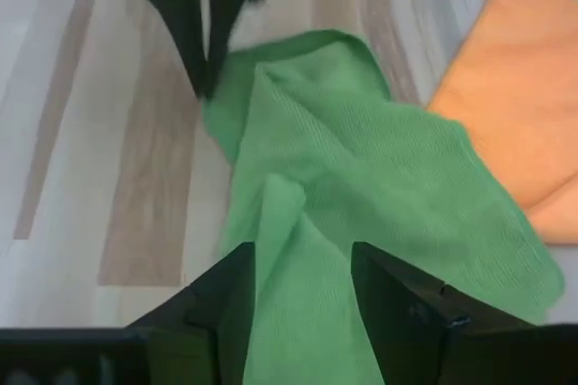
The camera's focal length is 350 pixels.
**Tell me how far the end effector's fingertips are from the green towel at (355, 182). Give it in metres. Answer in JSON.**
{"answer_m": 0.119}

